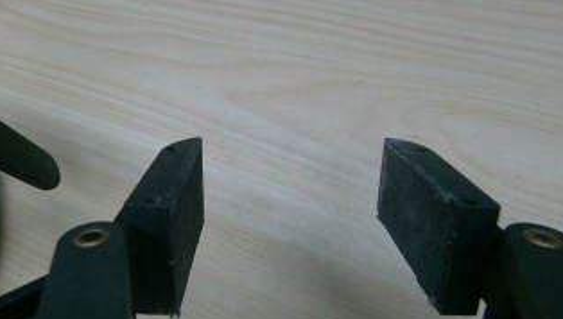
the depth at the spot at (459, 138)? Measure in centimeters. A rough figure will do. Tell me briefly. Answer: Measured from the camera, the spot at (459, 138) is 15 centimeters away.
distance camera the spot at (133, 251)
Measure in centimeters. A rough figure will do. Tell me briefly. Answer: The depth of the spot at (133, 251) is 7 centimeters.
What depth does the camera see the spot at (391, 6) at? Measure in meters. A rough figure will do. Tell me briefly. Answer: Seen from the camera, the spot at (391, 6) lies at a depth of 0.19 meters.
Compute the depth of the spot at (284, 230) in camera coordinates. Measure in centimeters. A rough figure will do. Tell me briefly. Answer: In camera coordinates, the spot at (284, 230) has a depth of 14 centimeters.
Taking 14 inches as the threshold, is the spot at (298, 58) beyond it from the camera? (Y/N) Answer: N
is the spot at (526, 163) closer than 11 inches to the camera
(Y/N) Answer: Y
